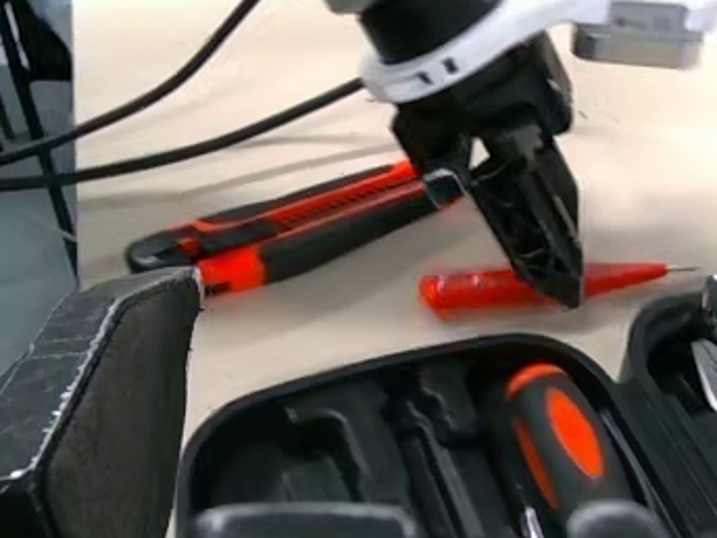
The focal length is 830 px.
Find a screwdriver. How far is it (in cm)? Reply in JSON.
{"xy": [570, 457], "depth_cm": 24.6}
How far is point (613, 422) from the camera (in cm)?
26.2
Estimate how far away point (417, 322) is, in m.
0.31
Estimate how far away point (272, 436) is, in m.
0.26
